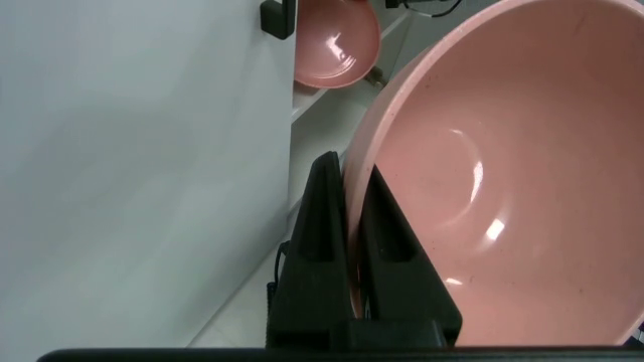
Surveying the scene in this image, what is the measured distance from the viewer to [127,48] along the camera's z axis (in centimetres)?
15.5

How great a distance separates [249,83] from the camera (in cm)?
25.8

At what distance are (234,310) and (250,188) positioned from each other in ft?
1.26

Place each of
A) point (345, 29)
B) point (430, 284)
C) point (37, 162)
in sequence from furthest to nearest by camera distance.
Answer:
point (345, 29)
point (37, 162)
point (430, 284)

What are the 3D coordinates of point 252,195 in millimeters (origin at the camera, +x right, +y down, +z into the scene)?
(-78, 11, 373)

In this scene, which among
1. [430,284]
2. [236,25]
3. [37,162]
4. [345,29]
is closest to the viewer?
[430,284]

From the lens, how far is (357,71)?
44.7 centimetres

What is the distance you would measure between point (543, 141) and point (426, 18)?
0.50 metres

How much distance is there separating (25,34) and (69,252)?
0.12 m

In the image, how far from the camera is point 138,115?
7.12 inches

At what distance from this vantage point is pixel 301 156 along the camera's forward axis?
2.327 feet

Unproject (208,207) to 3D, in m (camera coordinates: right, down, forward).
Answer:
(-0.103, 0.020, 0.301)

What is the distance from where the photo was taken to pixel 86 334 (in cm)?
24.0

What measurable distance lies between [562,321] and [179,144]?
241 mm

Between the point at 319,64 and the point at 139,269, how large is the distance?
321 millimetres

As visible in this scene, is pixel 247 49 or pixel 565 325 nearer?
pixel 565 325

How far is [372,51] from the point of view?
44.9 cm

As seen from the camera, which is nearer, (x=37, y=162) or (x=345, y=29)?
(x=37, y=162)

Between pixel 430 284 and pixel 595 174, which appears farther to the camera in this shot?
pixel 595 174

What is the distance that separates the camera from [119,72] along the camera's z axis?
15.8 centimetres

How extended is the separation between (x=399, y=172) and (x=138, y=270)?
0.715 ft

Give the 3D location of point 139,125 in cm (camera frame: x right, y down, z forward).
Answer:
(-10.2, -3.4, 18.5)

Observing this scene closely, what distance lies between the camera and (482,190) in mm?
176
